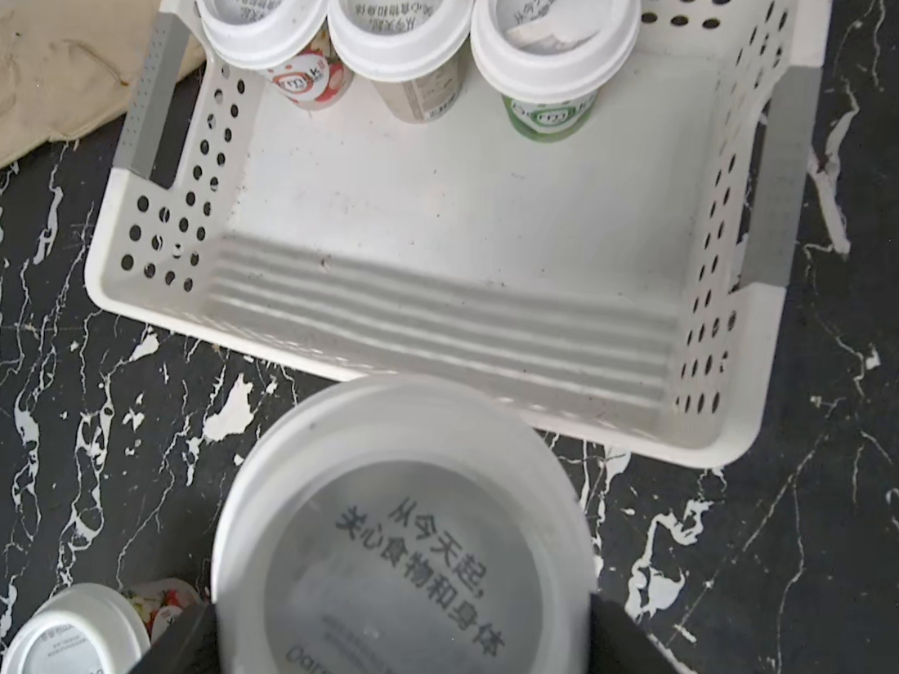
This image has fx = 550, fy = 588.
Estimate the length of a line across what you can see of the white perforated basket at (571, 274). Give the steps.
Actual size ~ 29.5 cm
Edges: (147, 64), (801, 195)
Apparent size = sqrt((801 - 147)**2 + (195 - 64)**2) = 667 px
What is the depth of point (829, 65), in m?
0.280
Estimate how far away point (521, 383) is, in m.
0.290
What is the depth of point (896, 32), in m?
0.275
